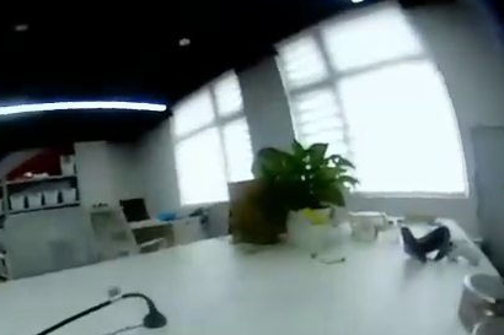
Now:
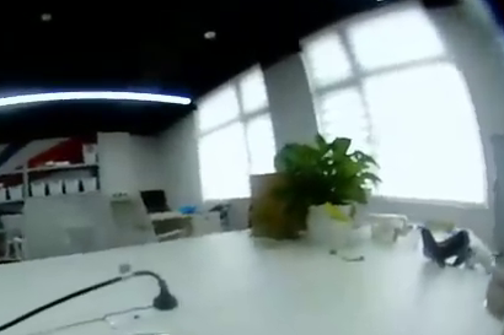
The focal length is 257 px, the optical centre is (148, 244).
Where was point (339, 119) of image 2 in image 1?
[315, 120]
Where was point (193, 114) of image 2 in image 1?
[169, 120]
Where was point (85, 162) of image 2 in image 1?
[63, 173]
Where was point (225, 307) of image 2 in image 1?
[212, 321]
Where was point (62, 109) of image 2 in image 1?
[38, 121]
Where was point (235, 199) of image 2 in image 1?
[214, 203]
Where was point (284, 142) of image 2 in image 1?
[260, 146]
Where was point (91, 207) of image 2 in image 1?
[72, 220]
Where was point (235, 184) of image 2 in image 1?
[213, 187]
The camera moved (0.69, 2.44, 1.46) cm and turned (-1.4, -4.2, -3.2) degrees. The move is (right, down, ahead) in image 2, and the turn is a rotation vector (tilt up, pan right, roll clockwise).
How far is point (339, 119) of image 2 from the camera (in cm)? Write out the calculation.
In image 1: (315, 120)
Lens distortion: too large to triangulate
Depth by eye ~ 171.4 cm
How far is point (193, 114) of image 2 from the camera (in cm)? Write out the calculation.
In image 1: (169, 120)
Lens distortion: too large to triangulate
Depth by eye ~ 403.3 cm
